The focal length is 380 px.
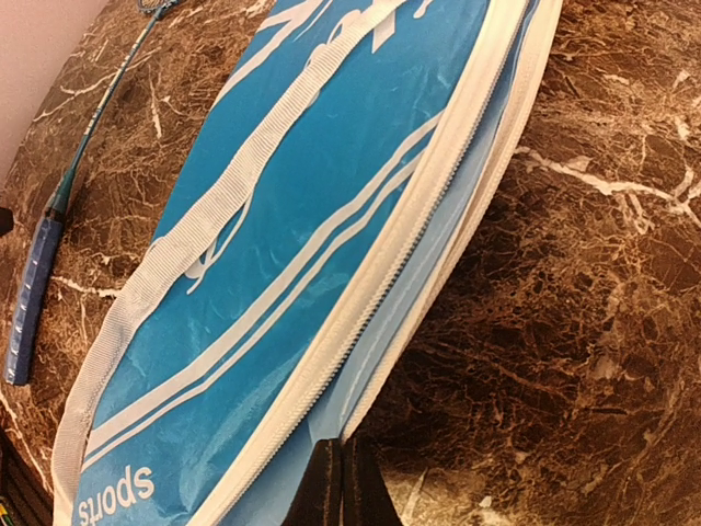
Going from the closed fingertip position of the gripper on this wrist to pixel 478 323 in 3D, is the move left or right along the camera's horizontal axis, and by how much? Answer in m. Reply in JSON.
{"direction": "right", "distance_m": 0.058}

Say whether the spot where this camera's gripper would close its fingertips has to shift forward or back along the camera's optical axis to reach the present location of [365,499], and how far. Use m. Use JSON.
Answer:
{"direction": "back", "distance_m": 0.029}

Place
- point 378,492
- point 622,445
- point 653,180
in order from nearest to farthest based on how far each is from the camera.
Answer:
point 378,492
point 622,445
point 653,180

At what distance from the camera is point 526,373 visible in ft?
0.46

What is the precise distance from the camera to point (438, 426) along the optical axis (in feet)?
0.48

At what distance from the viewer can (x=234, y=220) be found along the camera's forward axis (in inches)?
5.65

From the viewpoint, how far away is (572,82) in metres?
0.16

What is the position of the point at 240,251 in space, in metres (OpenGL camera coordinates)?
(-0.038, 0.005, -0.138)

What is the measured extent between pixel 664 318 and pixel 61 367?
15.26 inches

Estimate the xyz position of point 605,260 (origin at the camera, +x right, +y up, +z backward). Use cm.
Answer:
(11.8, 0.2, -13.9)

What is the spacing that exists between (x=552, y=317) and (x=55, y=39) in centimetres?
71.8

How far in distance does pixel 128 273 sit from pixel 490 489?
0.25 meters

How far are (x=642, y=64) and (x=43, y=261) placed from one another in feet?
1.53

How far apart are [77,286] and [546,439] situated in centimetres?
32.4

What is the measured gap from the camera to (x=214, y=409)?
0.393 ft

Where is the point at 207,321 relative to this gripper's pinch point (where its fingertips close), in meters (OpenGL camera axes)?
(-0.050, 0.030, -0.040)

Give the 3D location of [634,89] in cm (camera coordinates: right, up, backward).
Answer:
(16.4, 9.7, -14.9)

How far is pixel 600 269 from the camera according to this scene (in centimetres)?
13.9

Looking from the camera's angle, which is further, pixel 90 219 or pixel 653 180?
pixel 90 219

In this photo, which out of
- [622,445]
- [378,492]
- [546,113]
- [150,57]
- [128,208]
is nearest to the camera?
[378,492]

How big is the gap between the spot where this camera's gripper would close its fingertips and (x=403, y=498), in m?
0.07

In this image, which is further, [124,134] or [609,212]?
[124,134]

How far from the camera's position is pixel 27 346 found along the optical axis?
245 mm

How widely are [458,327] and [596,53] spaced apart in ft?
0.59

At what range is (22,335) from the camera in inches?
9.47

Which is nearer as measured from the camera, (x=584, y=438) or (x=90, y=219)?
(x=584, y=438)

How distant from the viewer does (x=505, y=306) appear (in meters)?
0.15
